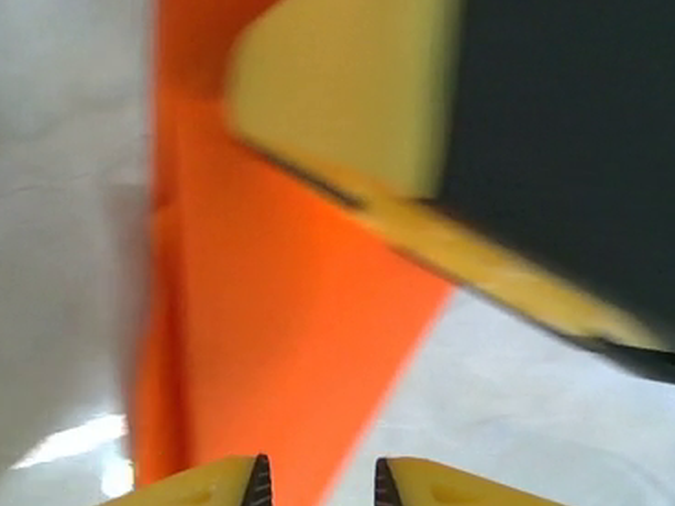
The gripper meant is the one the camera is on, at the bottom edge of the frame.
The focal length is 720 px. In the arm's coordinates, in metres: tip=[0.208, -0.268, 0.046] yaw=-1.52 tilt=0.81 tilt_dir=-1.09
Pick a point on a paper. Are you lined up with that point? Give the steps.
Paper: at (270, 294)
Where the gripper would land if lowered vertically: (185, 422)
Gap right in the picture ~ 0.018 m
Gap up in the picture ~ 0.018 m
Picture right, in the arm's axes = (cos(yaw), sin(yaw)) = (cos(-1.52), sin(-1.52)) = (0.051, -0.999)
Picture up, in the arm's axes = (-sin(yaw), cos(yaw)) = (0.999, 0.051)
Move = gap right * picture right + gap up * picture up = 0.018 * (0.051, -0.999) + 0.018 * (0.999, 0.051) = (0.019, -0.017) m
New position = tip + move = (0.208, -0.268) + (0.019, -0.017) = (0.227, -0.285) m
Length of the move = sqrt(0.019**2 + (-0.017)**2) = 0.025 m
Lined up (within 0.02 m)? 0.025 >= 0.02, so no
